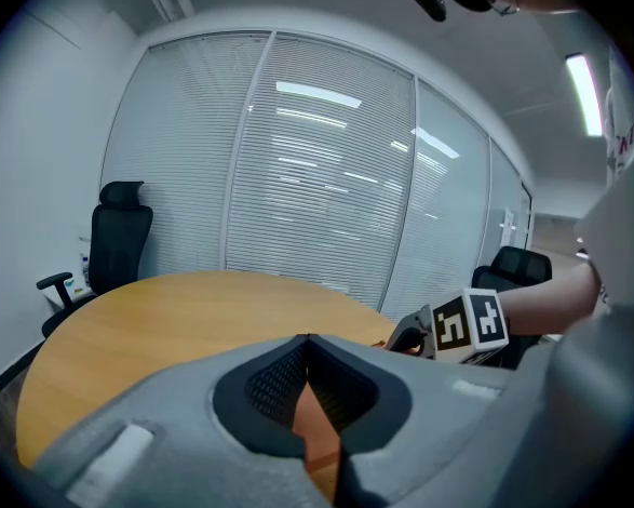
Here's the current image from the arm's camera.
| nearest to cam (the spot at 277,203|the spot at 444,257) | spot at 277,203 |
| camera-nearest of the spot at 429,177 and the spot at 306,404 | spot at 306,404 |
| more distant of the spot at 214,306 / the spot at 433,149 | spot at 433,149 |
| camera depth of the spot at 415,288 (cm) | 115 |
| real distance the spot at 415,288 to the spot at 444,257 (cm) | 37 |
